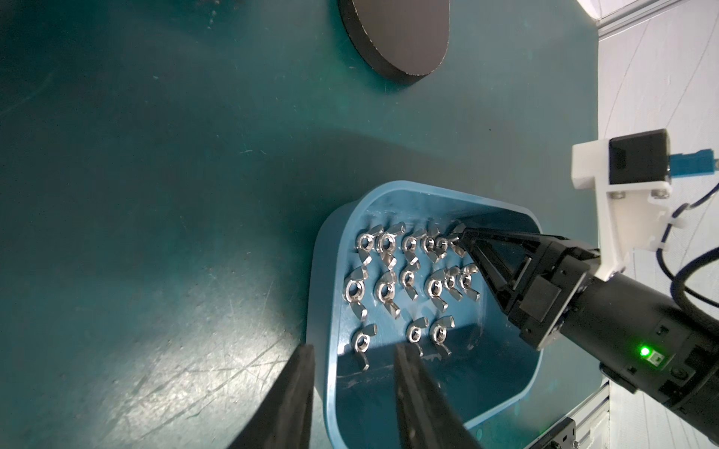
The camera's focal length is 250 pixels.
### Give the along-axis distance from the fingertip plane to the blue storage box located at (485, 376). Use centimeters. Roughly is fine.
Approx. 9 centimeters

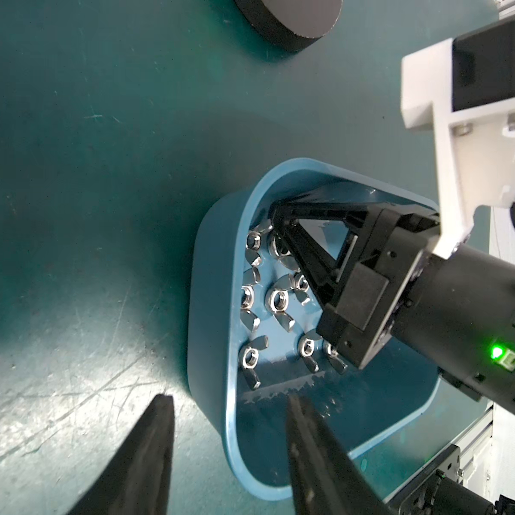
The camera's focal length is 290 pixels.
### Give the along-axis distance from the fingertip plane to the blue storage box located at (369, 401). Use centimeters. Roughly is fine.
Approx. 9 centimeters

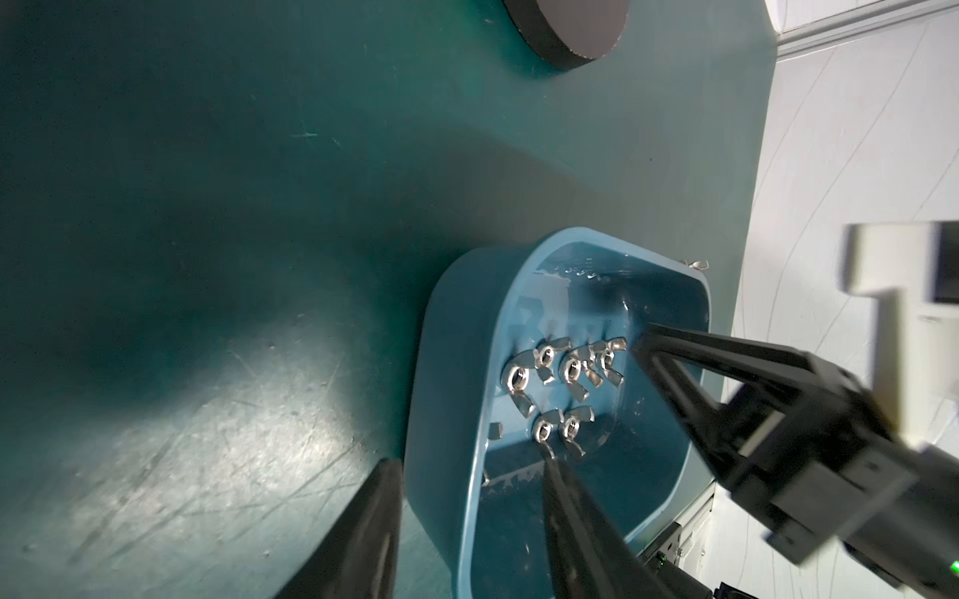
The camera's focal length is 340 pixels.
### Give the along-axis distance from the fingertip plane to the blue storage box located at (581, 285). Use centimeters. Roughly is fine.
Approx. 16 centimeters

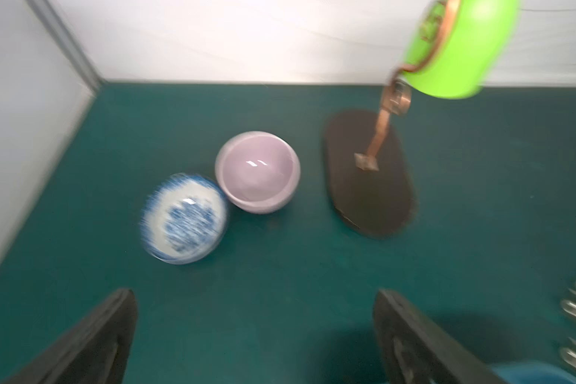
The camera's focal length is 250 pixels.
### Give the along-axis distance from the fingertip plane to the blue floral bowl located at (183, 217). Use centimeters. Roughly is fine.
Approx. 24 centimeters

